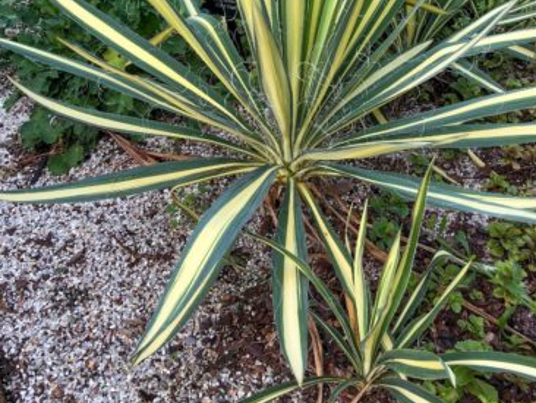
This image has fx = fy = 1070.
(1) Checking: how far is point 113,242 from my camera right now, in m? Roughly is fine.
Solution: Depth: 1.92 m.
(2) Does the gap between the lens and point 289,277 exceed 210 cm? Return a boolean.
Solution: False
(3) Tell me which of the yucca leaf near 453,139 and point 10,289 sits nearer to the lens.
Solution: The yucca leaf near 453,139, it seems.
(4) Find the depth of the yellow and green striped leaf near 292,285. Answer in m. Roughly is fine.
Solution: Roughly 1.51 m from the viewpoint.
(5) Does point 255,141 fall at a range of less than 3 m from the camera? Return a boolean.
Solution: True
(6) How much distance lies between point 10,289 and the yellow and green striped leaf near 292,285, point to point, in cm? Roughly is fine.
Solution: Estimated: 59 cm.
